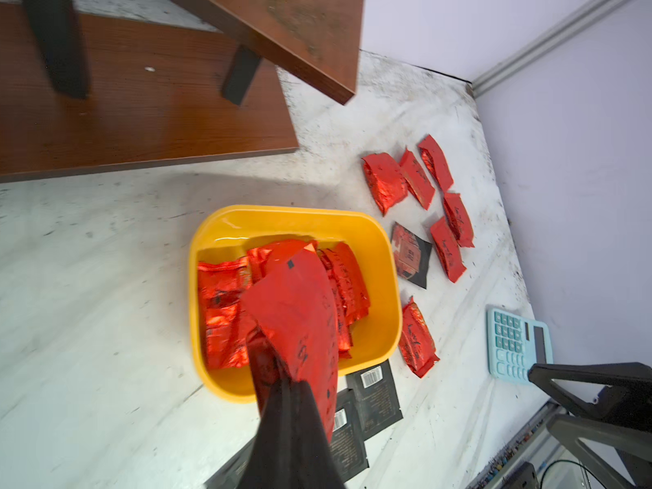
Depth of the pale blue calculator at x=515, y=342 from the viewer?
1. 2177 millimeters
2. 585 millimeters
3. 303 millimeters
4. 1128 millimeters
2.

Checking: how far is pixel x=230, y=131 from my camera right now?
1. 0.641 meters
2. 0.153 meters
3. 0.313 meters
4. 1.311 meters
3.

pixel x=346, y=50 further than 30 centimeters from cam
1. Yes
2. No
2.

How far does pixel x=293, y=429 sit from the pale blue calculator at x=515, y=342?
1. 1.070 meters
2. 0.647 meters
2.

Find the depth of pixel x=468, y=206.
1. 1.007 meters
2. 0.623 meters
2.

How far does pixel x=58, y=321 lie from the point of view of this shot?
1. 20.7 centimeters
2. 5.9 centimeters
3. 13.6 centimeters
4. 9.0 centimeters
1.

